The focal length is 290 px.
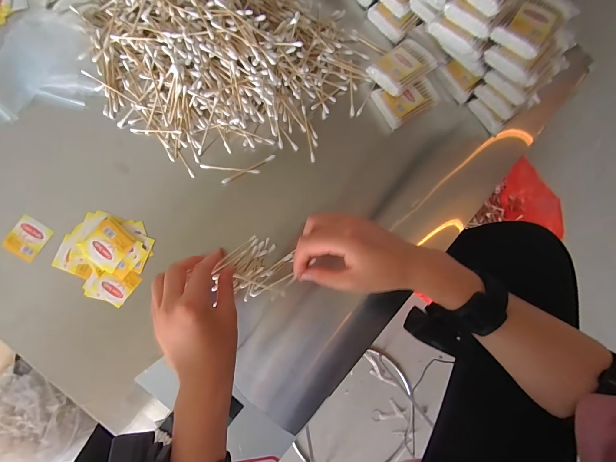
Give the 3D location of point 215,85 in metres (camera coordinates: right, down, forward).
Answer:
(-0.106, -0.167, 0.332)

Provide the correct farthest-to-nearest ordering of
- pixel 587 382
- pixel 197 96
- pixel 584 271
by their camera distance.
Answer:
pixel 584 271 → pixel 197 96 → pixel 587 382

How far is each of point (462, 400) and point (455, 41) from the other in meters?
0.434

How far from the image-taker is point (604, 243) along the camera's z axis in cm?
109.5

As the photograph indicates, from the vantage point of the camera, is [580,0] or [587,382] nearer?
[587,382]

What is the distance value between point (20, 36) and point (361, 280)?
473 millimetres

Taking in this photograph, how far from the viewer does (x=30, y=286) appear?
1.143 ft

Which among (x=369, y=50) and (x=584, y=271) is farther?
(x=584, y=271)

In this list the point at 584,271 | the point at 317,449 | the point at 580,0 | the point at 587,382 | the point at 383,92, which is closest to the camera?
the point at 587,382

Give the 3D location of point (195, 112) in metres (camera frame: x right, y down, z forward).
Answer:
(-0.133, -0.140, 0.343)

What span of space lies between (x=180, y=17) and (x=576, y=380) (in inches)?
20.46

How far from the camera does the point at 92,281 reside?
1.112 ft

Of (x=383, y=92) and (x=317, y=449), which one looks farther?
(x=317, y=449)

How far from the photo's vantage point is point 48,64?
0.334 meters

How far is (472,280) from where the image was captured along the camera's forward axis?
28.1cm

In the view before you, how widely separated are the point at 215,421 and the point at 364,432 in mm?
724

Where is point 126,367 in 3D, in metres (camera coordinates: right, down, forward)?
(-0.239, 0.179, 0.382)

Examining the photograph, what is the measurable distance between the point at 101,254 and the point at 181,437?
21.8cm

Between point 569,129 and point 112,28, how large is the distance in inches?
58.64

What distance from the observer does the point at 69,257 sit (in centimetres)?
33.8

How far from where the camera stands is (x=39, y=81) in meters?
0.338

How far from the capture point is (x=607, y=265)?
40.84 inches

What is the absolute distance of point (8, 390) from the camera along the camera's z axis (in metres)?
0.669
